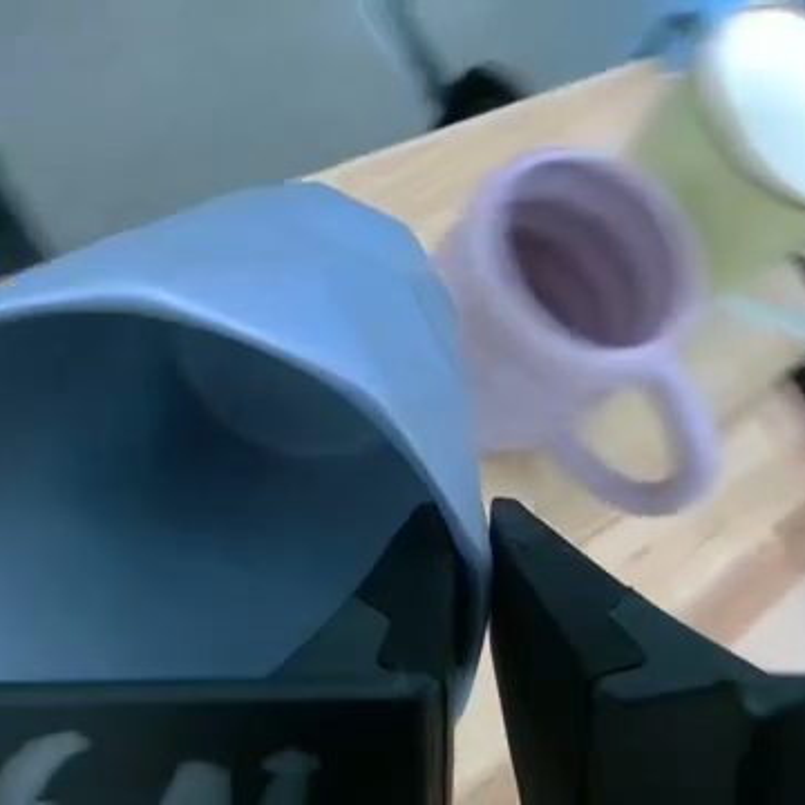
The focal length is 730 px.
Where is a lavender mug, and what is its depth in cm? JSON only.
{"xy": [566, 256], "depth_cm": 28.5}
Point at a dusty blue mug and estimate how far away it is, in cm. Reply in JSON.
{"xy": [155, 434], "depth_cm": 16.6}
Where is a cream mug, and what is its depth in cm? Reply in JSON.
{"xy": [781, 141], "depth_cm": 25.7}
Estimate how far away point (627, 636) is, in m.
0.065
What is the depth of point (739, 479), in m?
0.540
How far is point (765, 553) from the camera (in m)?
0.527
